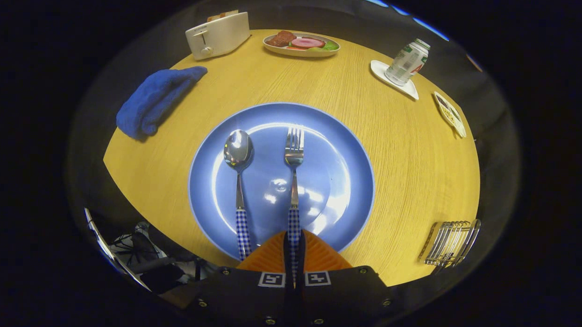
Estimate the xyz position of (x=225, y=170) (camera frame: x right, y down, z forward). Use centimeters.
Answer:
(-7.6, 0.8, 16.7)

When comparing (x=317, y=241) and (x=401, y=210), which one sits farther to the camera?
(x=401, y=210)

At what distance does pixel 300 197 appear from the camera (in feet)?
0.550

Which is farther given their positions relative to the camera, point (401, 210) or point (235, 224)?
point (401, 210)

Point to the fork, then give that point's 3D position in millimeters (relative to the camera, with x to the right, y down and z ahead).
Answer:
[294,150], at (4, -17, 178)

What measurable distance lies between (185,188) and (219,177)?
62 mm

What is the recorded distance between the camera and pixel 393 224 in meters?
0.165

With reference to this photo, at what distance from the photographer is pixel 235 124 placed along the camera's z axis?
171mm

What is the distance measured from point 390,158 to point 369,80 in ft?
0.694

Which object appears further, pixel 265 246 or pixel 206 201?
pixel 206 201

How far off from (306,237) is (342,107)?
21.4cm

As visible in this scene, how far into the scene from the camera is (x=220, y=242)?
0.399ft

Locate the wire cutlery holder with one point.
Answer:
(450, 242)

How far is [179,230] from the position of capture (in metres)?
0.148

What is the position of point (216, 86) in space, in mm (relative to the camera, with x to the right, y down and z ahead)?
(-142, -171, 232)

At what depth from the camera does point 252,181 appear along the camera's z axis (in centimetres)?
16.9

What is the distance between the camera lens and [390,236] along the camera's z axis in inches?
6.30

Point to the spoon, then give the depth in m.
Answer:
(238, 153), 0.164 m

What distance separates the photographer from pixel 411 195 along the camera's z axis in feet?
0.586

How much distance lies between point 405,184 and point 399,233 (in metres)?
0.086
